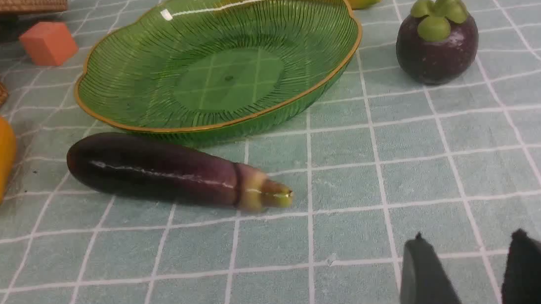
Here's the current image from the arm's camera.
Operator: Pixel <270, 0> or the plate at <215, 102>: which one is nearer the camera?
Robot: The plate at <215, 102>.
